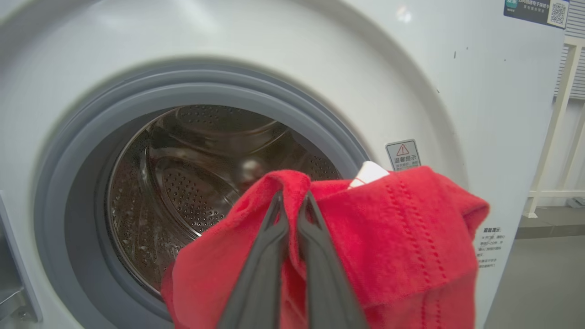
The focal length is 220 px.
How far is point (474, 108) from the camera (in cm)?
16.8
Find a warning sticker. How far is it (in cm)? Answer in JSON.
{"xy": [403, 152], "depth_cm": 19.0}
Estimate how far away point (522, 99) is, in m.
0.170
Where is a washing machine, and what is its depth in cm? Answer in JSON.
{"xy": [326, 97], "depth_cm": 16.6}
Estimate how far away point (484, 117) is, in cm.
16.9
